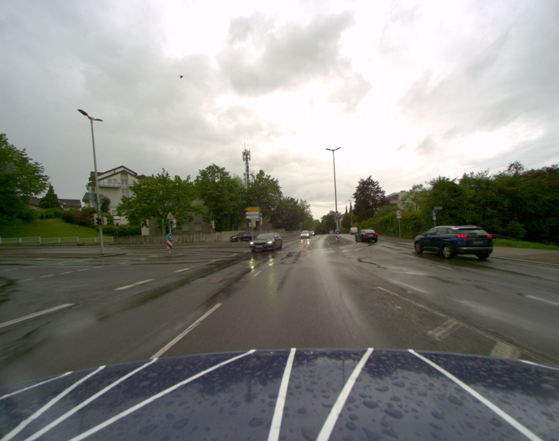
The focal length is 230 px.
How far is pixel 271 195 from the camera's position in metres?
45.2

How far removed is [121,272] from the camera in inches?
433

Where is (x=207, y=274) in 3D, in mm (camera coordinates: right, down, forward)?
(-3014, 2300, 9804)

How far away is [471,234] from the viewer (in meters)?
9.33

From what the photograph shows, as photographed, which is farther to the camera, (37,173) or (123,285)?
(37,173)

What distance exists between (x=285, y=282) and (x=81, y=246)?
34909 mm

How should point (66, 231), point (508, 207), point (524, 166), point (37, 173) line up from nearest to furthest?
point (508, 207) < point (524, 166) < point (37, 173) < point (66, 231)

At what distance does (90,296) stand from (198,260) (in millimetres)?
8102

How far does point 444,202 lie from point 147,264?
82.1 feet

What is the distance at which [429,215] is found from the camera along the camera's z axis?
22225mm

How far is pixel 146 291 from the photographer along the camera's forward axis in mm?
7205

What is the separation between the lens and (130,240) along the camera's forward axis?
33415 millimetres

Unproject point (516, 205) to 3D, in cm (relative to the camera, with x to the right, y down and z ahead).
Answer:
(2417, -156, 2184)

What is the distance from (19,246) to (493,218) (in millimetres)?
55900

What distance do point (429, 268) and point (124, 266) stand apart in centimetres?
1549

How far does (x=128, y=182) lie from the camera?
76.5 meters

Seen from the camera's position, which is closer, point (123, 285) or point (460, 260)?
point (123, 285)

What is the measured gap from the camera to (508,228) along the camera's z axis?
20988mm

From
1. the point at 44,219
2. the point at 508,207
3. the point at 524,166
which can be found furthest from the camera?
the point at 44,219

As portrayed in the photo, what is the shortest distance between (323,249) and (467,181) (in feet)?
62.6

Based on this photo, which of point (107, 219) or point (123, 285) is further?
point (107, 219)

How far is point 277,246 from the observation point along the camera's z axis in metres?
19.2

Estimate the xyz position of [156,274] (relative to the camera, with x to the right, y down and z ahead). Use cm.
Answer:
(-526, 237, 1011)
